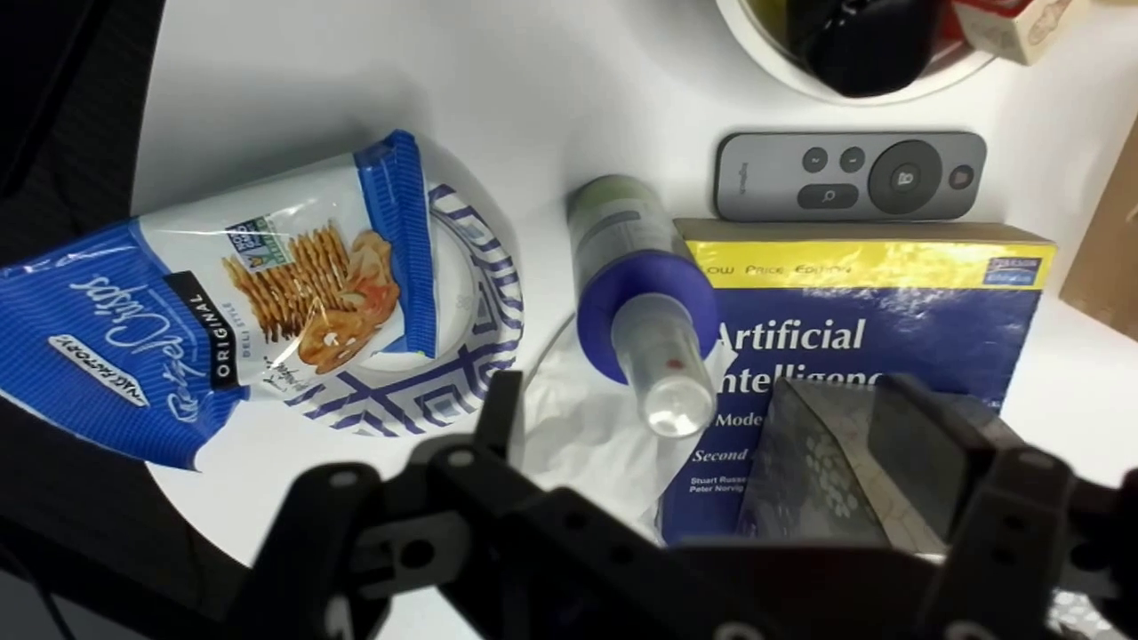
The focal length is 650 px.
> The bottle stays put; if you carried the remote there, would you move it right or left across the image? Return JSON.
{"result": "left"}
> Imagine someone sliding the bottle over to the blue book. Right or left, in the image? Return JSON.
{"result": "right"}
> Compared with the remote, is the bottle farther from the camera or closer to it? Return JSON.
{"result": "closer"}
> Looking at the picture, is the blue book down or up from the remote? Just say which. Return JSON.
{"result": "down"}
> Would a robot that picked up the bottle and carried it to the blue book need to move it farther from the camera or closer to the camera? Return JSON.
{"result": "farther"}
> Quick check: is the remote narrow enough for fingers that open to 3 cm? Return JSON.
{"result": false}
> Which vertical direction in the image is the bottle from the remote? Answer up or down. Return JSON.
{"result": "down"}
